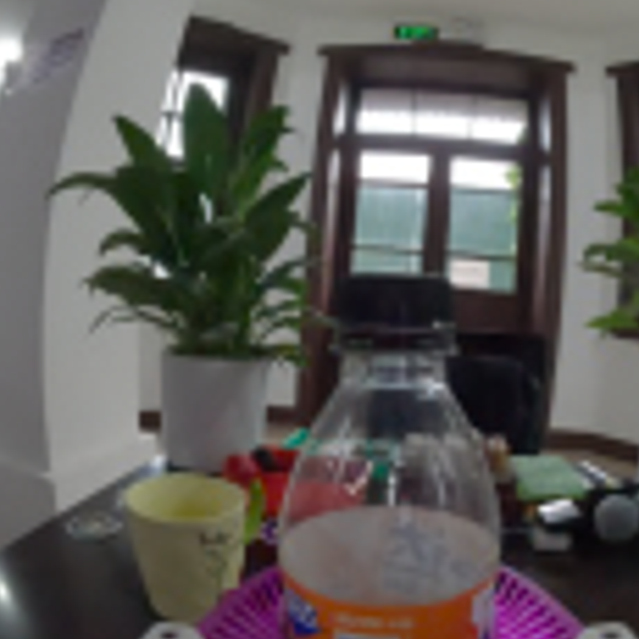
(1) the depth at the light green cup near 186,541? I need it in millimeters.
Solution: About 292 millimeters from the camera.
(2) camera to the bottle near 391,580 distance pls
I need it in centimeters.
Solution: Looks like 8.2 centimeters.
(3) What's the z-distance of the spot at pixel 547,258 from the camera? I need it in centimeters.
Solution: 326.3 centimeters or so.
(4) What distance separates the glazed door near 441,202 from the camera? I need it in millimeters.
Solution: 3733 millimeters.
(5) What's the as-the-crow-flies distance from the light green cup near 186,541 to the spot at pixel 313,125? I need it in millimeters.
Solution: roughly 3722 millimeters
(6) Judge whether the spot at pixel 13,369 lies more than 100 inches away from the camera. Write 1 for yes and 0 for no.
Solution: 0
